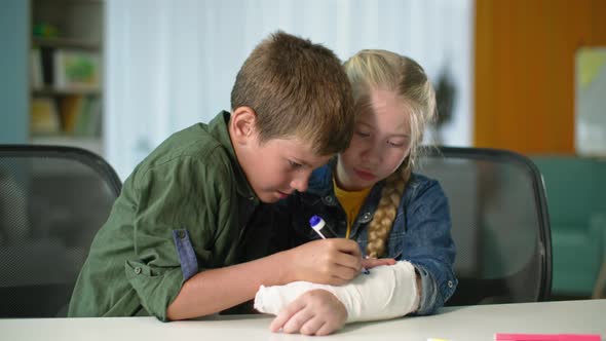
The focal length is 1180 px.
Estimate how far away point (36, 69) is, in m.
4.909
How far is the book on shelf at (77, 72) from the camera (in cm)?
507.6
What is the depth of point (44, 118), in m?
4.990
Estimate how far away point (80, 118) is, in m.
5.221
